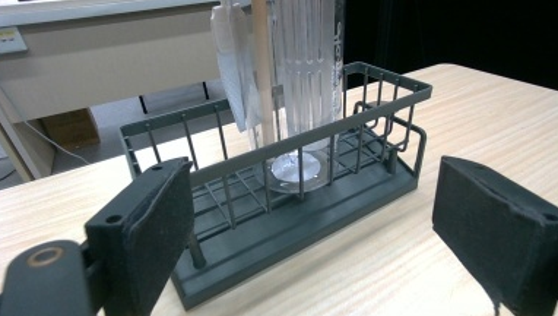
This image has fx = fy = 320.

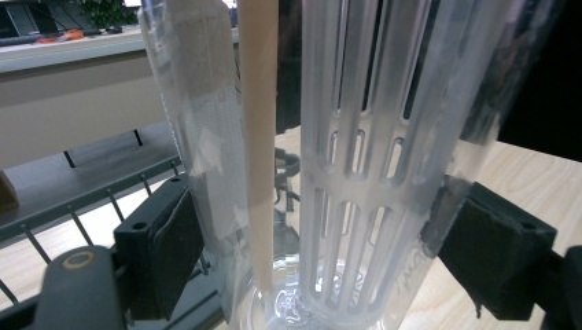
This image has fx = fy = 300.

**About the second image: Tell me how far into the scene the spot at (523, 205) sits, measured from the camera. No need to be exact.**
330 mm

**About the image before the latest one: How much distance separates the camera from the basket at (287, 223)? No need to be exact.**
257 mm

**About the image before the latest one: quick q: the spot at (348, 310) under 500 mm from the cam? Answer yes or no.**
yes

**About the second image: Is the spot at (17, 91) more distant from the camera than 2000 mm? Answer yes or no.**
no

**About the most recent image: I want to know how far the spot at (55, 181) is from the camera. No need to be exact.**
1705 mm

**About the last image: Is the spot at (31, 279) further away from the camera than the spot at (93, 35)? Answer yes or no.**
no

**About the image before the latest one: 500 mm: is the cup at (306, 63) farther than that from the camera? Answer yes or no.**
no

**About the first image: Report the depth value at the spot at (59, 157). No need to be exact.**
1664 mm

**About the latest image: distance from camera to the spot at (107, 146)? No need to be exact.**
2082 mm

